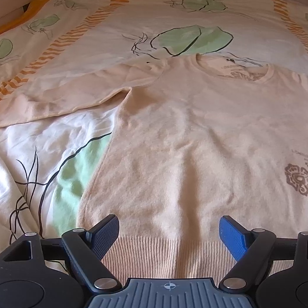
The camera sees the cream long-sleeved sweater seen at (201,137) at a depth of 277 millimeters.
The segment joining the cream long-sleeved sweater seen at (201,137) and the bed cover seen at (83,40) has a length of 555 millimeters.
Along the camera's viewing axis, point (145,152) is 271 millimeters out.
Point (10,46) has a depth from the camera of 562 millimeters.
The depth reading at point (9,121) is 357 millimeters.
